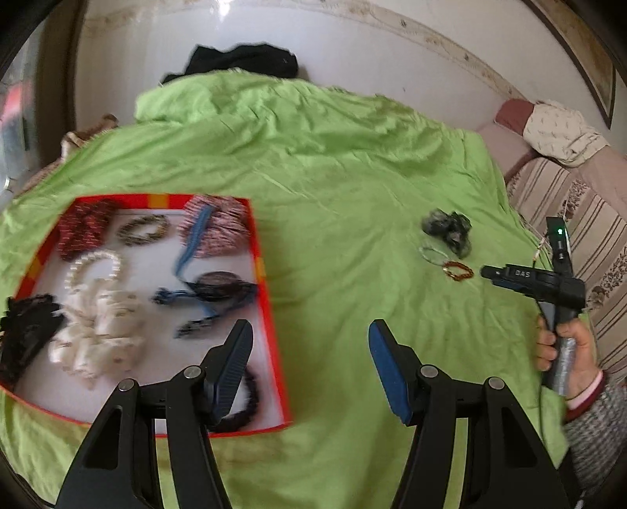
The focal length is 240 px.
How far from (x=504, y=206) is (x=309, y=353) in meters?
0.795

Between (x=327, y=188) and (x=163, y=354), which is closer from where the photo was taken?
(x=163, y=354)

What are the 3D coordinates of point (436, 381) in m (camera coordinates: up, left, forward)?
(-0.040, -0.042, 0.066)

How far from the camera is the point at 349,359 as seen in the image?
0.196m

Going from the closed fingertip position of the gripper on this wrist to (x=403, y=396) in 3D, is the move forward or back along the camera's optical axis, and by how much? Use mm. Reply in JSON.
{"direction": "back", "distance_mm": 65}

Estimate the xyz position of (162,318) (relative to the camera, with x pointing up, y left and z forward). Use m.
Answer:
(-0.047, 0.124, 0.169)

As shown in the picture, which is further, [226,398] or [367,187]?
[367,187]

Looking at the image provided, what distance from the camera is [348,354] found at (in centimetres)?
20.0

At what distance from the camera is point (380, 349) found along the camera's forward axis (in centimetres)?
9.2

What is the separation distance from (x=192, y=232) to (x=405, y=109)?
0.650m

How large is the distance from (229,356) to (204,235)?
18.3 centimetres

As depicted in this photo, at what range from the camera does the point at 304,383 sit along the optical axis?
171 millimetres

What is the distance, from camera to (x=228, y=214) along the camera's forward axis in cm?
25.0

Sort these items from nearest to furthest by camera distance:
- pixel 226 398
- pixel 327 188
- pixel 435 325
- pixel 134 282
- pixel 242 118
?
pixel 226 398
pixel 134 282
pixel 435 325
pixel 327 188
pixel 242 118

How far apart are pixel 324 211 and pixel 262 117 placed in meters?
0.310

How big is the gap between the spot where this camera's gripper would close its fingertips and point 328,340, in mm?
86

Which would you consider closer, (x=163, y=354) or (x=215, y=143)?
(x=163, y=354)

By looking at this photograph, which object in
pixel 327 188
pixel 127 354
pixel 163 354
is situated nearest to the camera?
pixel 127 354

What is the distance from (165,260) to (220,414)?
20.0 cm

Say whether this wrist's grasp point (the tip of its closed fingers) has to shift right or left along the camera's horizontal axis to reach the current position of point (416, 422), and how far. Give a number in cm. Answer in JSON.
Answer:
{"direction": "right", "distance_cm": 3.4}

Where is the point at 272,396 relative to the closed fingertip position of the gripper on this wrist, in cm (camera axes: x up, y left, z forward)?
(-6.2, 2.8, 2.1)

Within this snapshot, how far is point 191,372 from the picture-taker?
70 millimetres

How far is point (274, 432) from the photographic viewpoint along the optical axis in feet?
0.443

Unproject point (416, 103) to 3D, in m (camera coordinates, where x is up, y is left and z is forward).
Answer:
(0.616, -0.405, 0.722)

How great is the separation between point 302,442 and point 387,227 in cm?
32.7

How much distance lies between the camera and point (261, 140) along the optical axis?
49.2 cm

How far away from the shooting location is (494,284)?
1.053 feet
